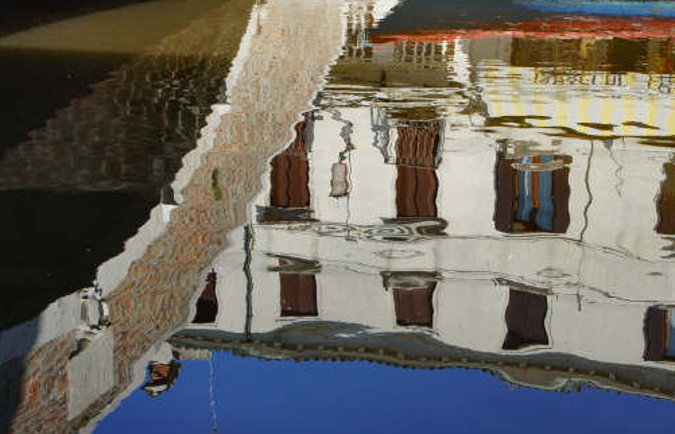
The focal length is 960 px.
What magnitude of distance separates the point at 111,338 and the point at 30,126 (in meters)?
4.36

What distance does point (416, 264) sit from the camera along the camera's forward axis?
18.6ft

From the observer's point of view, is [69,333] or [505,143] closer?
[69,333]

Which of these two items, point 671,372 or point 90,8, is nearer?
point 671,372

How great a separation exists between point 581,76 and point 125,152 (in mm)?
5603

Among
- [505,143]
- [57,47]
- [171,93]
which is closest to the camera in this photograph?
[505,143]

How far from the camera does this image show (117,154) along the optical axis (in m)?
7.72

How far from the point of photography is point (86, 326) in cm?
481

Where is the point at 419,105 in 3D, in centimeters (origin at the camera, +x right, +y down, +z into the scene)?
(81, -109, 942)

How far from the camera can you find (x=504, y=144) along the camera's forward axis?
7969mm

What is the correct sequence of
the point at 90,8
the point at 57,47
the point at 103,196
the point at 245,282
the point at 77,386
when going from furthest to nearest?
the point at 90,8 → the point at 57,47 → the point at 103,196 → the point at 245,282 → the point at 77,386

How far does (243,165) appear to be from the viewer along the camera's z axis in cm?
751

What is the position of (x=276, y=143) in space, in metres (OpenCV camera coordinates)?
(-0.51, -0.62, 8.07)

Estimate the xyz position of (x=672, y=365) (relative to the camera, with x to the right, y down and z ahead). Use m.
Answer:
(1.61, 0.71, 4.57)

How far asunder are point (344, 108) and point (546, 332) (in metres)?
4.75

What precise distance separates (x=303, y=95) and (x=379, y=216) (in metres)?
3.55

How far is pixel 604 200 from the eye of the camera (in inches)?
261

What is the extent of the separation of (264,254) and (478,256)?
1293 millimetres

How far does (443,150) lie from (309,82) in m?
2.96

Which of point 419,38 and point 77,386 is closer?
point 77,386

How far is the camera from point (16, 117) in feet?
28.9

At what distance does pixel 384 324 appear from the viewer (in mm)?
5032

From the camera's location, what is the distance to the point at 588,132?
837 cm
